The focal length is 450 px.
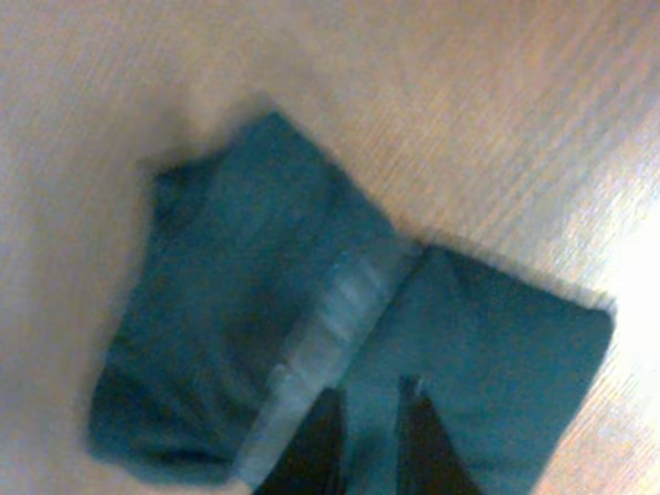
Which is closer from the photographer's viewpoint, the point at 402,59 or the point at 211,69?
the point at 402,59

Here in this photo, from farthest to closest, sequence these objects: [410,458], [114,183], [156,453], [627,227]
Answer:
[114,183] > [156,453] > [627,227] > [410,458]

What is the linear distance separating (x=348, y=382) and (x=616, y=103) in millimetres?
127

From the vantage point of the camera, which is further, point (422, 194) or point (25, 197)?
point (25, 197)

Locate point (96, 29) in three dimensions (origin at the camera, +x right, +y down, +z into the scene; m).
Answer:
(-0.102, -0.096, 0.200)

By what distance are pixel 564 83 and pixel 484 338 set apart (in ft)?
0.303

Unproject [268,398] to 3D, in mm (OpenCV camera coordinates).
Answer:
(-20, 49, 146)

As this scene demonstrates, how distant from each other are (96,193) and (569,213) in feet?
0.633

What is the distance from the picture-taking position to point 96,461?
0.205 m

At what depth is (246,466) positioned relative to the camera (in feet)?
0.492

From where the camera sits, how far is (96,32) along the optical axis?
0.655ft

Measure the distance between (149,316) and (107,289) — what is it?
0.044 metres

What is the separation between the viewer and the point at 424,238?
16.2cm

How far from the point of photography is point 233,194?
15.6 centimetres

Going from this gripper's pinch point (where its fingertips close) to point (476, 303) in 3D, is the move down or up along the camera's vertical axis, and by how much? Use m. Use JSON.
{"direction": "up", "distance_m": 0.018}

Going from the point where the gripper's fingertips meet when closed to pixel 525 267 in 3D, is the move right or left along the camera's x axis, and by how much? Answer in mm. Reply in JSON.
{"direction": "right", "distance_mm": 64}

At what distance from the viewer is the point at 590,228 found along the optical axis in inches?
5.78

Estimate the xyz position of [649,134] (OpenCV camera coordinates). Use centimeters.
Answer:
(10.6, -3.8, 14.1)

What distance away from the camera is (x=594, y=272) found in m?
0.147

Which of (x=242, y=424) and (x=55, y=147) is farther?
(x=55, y=147)

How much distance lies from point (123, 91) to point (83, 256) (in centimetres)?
7.5

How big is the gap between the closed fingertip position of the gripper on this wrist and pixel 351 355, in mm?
41

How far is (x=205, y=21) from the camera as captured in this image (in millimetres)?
185

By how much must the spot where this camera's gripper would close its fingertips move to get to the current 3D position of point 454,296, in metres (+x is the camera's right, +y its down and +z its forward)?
(0.032, -0.020, 0.035)

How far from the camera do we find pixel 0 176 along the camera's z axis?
217 mm

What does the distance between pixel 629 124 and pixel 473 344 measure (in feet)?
0.301

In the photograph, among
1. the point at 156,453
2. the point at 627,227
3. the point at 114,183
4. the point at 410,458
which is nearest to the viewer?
the point at 410,458
